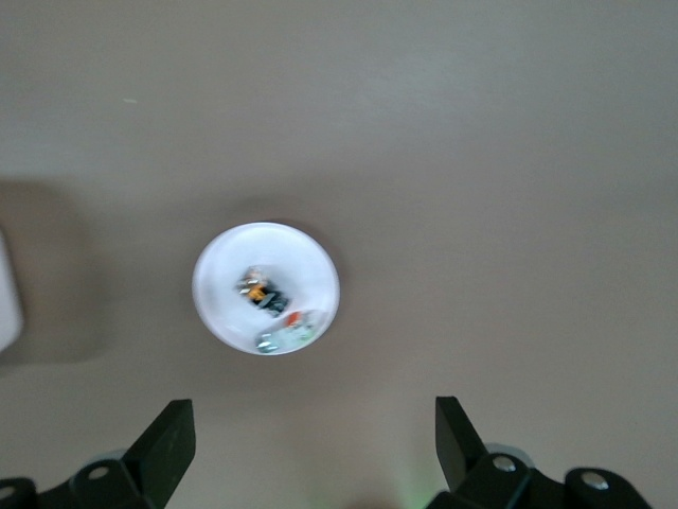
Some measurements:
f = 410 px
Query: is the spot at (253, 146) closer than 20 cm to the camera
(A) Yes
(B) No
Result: B
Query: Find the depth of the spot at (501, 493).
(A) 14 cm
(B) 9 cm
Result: B
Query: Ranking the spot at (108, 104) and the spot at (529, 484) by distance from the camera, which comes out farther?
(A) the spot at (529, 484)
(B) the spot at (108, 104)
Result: B
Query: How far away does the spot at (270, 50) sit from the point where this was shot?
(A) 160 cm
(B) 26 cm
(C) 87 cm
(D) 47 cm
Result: D
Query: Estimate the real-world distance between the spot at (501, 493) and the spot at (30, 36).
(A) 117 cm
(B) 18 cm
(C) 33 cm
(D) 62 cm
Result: D
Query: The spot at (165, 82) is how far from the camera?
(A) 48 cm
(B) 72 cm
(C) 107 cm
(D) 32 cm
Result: A
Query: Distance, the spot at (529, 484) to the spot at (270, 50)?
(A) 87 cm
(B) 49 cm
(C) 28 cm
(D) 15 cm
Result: B
